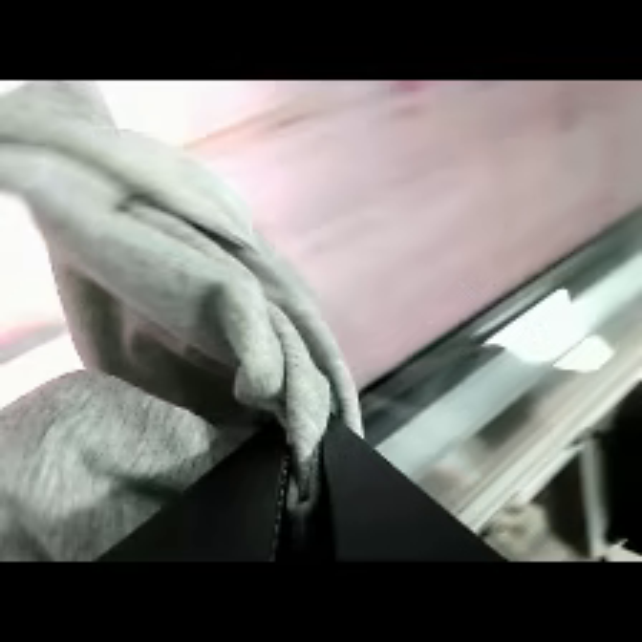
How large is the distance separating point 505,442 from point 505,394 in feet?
0.122

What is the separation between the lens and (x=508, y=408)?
491 mm

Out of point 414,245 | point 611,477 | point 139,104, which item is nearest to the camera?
point 139,104

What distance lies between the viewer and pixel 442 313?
17.05 inches

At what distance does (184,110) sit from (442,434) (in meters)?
0.262

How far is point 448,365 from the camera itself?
443 mm

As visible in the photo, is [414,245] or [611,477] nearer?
[414,245]

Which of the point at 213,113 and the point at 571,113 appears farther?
the point at 571,113

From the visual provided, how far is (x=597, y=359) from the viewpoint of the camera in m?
0.556

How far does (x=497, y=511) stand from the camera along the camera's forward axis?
18.72 inches

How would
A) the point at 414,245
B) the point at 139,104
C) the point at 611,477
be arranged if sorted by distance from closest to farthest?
the point at 139,104 < the point at 414,245 < the point at 611,477

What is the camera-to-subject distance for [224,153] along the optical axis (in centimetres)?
31.9

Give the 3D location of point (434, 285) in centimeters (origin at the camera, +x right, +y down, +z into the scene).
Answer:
(8.3, -2.9, 42.3)

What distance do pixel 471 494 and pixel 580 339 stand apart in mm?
158

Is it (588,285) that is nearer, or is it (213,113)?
(213,113)

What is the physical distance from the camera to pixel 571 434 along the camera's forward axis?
528mm

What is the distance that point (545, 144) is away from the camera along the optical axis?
1.540 feet

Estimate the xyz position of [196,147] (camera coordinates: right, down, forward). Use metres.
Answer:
(-0.046, -0.083, 0.310)

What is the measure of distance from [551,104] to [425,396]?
0.218 metres

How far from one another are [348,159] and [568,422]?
0.295m

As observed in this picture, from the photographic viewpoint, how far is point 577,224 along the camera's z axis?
51.0cm

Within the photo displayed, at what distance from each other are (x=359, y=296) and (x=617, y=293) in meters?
0.287

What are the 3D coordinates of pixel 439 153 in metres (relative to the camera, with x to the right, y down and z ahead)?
(0.083, -0.106, 0.406)
